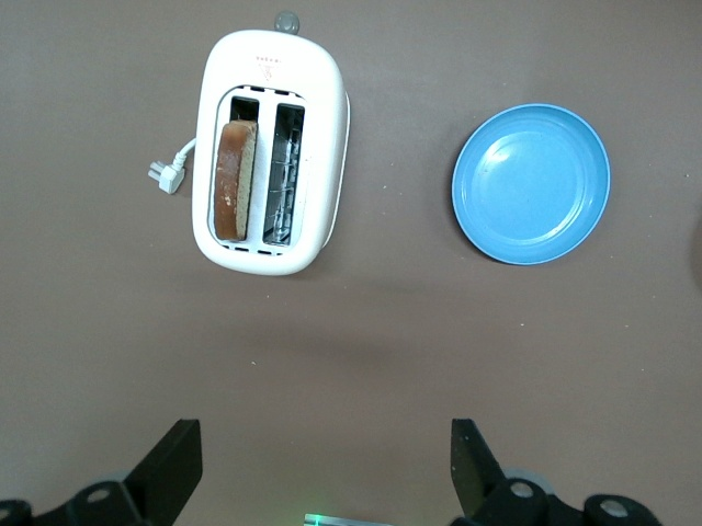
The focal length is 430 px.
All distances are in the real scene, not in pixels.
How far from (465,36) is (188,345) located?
545 mm

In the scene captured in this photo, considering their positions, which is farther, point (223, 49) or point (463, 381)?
point (463, 381)

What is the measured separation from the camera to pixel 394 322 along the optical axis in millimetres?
588

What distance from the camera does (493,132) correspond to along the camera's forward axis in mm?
523

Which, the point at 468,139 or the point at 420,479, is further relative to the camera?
the point at 420,479

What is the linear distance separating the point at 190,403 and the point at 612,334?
24.00 inches

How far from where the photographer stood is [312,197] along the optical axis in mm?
394

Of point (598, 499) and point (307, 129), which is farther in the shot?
point (307, 129)

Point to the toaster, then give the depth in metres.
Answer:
(272, 151), 0.393 metres

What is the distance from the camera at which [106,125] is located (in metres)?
0.535

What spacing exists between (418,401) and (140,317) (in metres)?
0.409

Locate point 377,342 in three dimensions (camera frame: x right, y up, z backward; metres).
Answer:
(0.032, -0.105, -0.594)

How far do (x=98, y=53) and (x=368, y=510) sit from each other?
0.733 meters

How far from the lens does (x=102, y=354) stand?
59.9 centimetres

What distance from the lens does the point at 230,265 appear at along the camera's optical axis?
0.409 m

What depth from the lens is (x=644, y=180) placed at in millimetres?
549

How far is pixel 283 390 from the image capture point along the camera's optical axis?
0.609 metres

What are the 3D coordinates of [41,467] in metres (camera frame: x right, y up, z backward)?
(-0.474, -0.302, -0.637)
